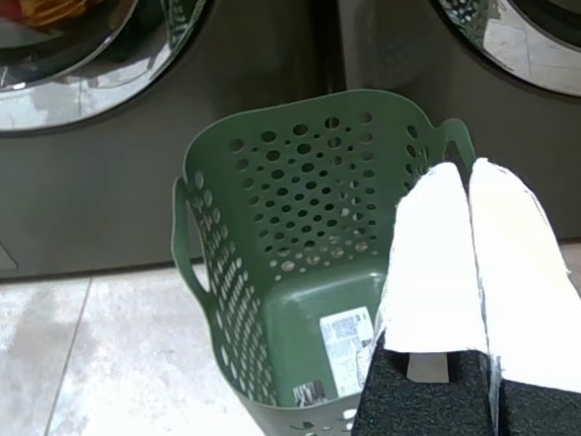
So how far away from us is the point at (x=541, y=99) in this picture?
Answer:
About 73.6cm
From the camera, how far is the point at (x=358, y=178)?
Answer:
About 84.4cm
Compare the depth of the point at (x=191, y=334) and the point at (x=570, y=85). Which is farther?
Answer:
The point at (x=191, y=334)
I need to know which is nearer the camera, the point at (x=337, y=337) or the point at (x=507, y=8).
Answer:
The point at (x=507, y=8)
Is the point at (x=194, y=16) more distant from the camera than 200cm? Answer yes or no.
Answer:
No
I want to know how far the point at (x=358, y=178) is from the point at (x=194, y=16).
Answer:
About 28.6cm
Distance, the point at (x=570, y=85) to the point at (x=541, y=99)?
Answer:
About 4.3cm
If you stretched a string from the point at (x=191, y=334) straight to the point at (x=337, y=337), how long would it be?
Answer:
About 20.8cm
